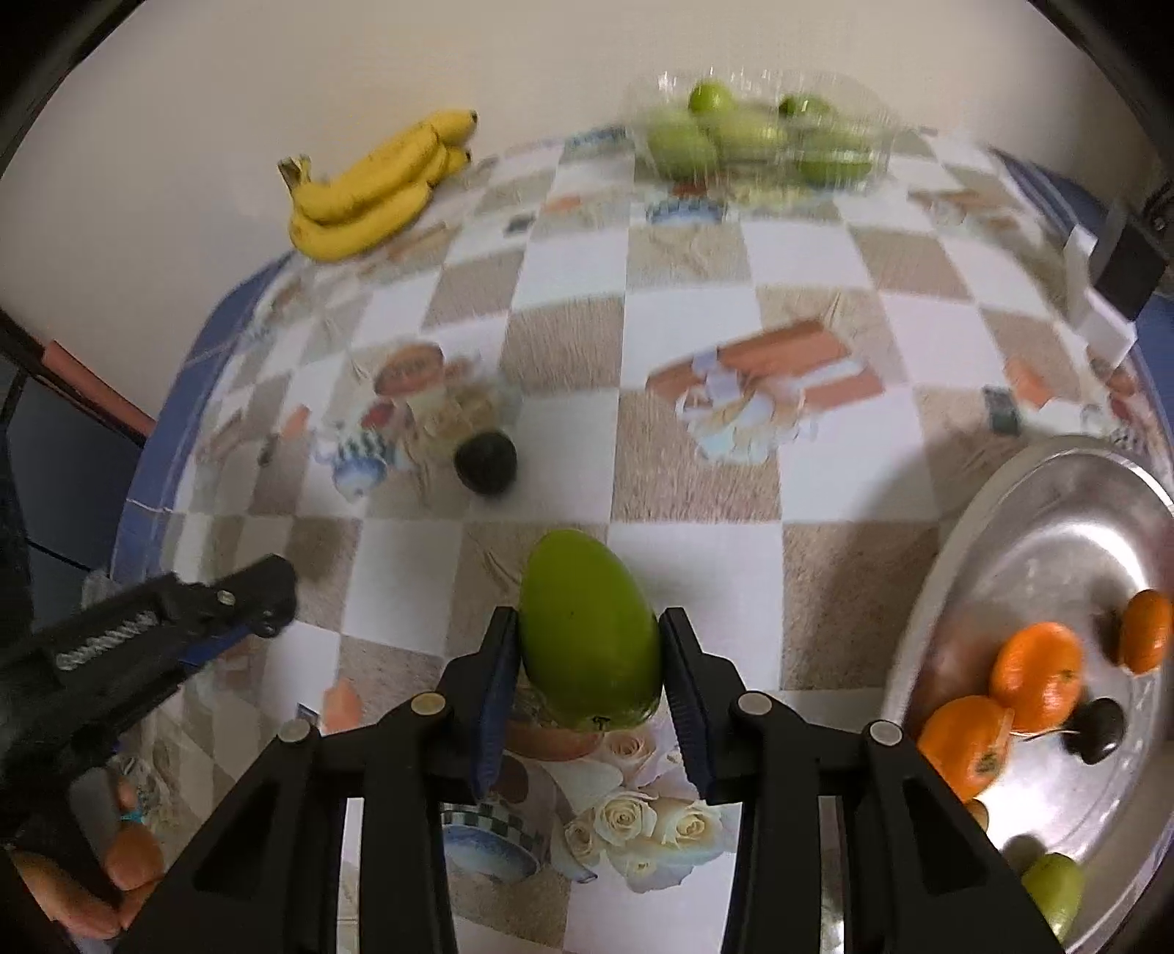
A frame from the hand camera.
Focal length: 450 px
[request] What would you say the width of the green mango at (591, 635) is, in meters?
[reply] About 0.034 meters across.
